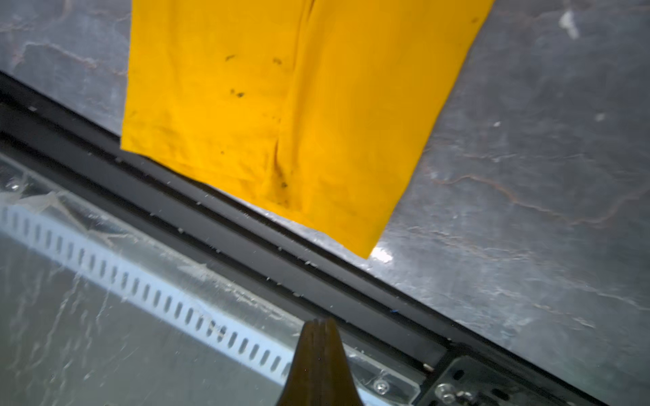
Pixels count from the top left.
The point at column 79, row 374 appears at a camera distance of 0.238 m.
In terms of distance to the camera, between the point at column 57, row 62 and the point at column 319, row 378 the larger belongs to the point at column 57, row 62.
From the viewpoint of this photo, the point at column 580, row 63 is 0.136 m away.
